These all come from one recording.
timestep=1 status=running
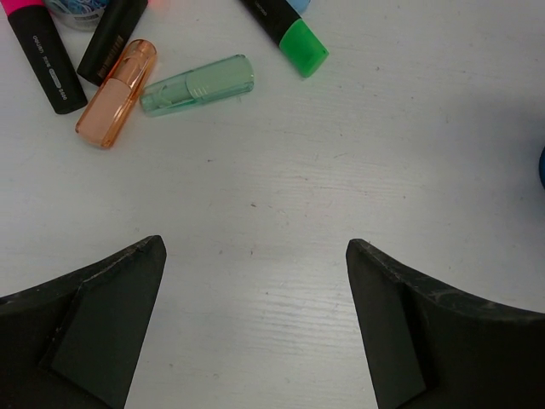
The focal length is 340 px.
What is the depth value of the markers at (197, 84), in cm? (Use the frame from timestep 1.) 24.1
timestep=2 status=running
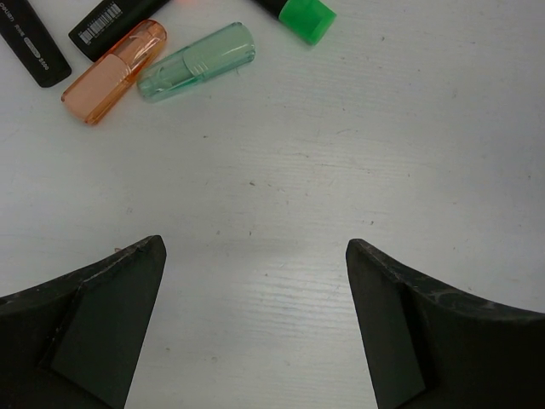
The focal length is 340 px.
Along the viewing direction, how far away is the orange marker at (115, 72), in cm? 22.0
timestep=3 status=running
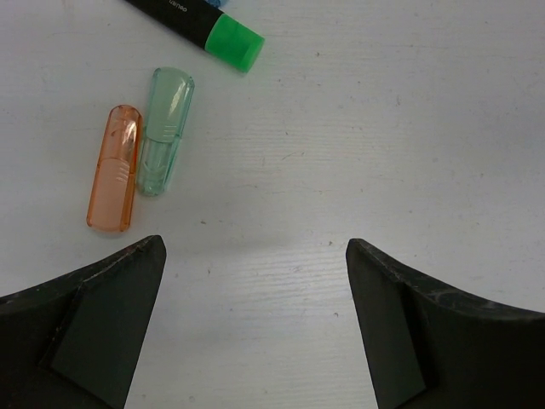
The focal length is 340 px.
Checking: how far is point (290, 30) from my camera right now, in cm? 23.6
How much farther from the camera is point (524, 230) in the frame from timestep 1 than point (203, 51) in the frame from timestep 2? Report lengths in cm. 4.4
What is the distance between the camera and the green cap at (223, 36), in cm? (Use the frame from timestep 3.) 21.6
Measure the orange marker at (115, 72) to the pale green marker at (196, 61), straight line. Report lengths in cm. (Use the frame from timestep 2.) 5.4
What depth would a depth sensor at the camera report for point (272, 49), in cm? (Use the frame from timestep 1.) 25.7
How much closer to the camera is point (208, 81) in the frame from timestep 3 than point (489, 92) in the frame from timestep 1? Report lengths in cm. 3.6
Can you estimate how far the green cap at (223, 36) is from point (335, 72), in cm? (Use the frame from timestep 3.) 8.4
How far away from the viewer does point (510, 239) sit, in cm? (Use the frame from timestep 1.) 26.8
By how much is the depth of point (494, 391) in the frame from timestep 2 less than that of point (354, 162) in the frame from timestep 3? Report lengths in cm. 19.0
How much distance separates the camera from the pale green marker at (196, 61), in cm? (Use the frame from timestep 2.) 22.5
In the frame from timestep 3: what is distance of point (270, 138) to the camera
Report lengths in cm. 24.0
